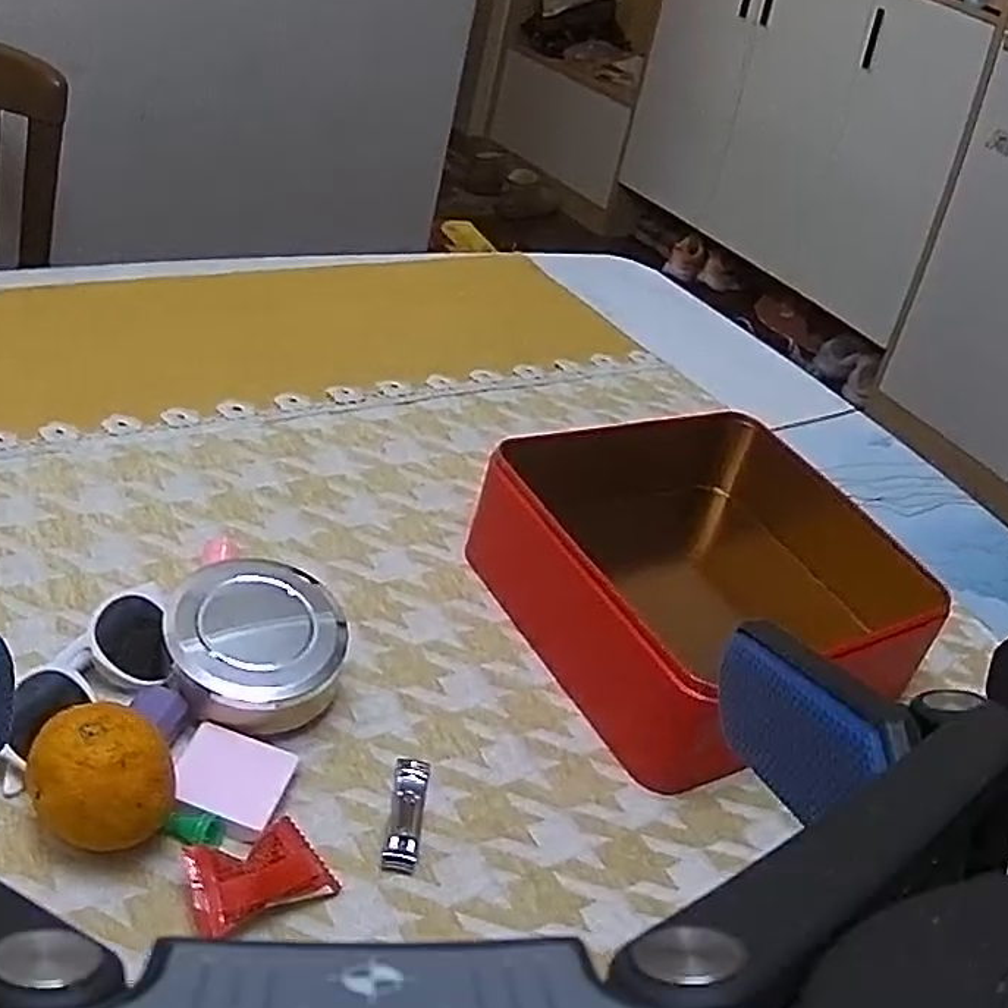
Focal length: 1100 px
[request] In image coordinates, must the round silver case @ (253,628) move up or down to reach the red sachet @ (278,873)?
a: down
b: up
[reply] a
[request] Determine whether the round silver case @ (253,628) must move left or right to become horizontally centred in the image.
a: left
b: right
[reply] b
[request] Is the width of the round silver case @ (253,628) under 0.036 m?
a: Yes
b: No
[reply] b
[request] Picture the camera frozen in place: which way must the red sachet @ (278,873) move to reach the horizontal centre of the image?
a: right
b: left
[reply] a
